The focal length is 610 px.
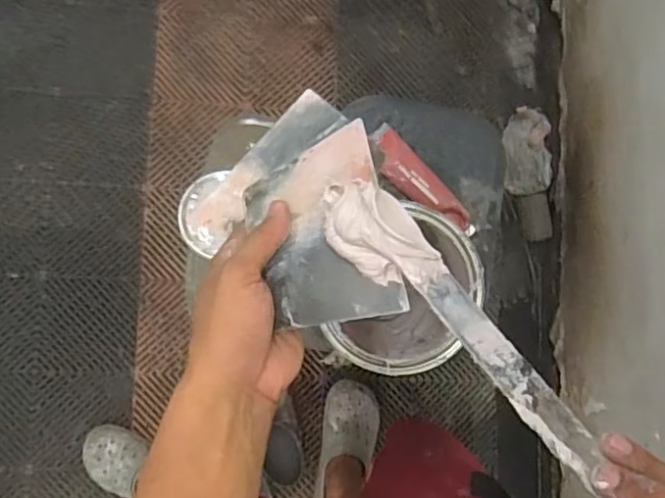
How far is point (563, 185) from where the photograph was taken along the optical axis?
149.5cm

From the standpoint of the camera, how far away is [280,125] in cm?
49.8

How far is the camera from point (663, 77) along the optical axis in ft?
3.455

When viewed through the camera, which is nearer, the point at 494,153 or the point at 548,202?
the point at 494,153

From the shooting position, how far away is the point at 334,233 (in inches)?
15.23

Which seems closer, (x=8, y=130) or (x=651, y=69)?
(x=651, y=69)

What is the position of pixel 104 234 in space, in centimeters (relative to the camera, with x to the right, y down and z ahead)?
(-49.9, -3.1, 138.9)

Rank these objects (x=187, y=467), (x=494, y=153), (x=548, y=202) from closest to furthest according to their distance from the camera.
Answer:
(x=187, y=467), (x=494, y=153), (x=548, y=202)

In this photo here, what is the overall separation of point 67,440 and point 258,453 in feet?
3.687

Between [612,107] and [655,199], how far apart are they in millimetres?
263

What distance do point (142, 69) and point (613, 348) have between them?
1.184 meters

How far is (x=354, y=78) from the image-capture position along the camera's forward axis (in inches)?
55.52

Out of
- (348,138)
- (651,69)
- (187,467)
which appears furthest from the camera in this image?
(651,69)

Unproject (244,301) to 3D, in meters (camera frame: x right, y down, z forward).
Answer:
(-0.052, 0.032, 0.373)

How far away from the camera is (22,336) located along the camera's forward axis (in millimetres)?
1349

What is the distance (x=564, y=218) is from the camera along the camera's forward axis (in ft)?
4.859

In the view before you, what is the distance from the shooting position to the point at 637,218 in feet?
3.712

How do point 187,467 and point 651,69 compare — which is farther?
point 651,69

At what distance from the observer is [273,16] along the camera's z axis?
1.439 m

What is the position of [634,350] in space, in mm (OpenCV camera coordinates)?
(572, 192, 1124)

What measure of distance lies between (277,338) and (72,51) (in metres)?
1.263

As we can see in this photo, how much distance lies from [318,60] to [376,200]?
1.114 metres

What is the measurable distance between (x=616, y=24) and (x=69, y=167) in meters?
1.194
